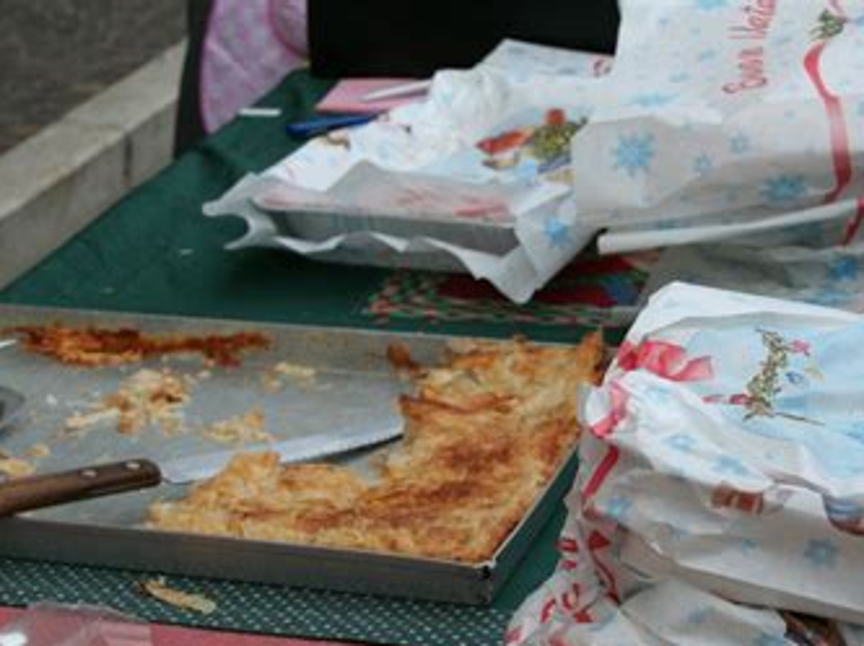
**Question:** From the camera, how far is the baked pastry piece at (429, 470)?
**Answer:** About 2.06 meters.

**Question:** Range to the pastry crumb at (138, 403)?
**Answer:** About 2.19 meters.

